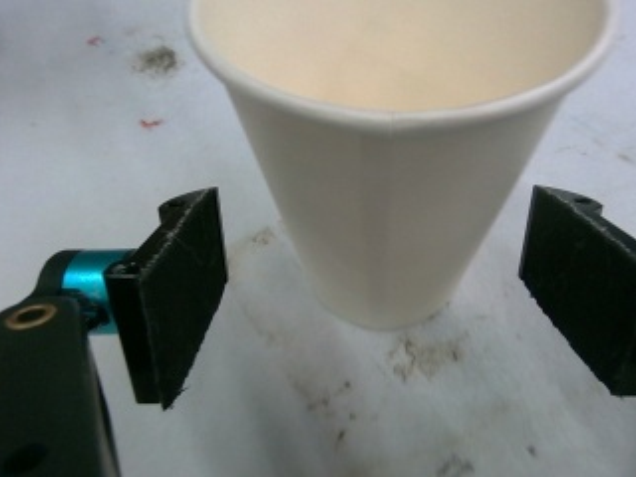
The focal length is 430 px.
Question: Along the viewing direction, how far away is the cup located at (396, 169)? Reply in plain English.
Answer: Looks like 6.7cm.

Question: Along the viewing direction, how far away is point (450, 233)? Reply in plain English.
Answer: Looks like 8.8cm.

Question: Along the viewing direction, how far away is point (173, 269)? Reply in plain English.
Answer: Looks like 8.2cm.

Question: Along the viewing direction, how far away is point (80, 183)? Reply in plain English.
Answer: Looks like 18.7cm.

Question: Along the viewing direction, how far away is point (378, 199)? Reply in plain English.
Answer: Looks like 7.4cm.

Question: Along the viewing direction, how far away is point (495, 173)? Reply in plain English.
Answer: Looks like 7.4cm.

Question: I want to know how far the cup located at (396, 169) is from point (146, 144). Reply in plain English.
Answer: Approximately 16.2cm.

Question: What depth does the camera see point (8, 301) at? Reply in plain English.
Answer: Estimated at 15.5cm.

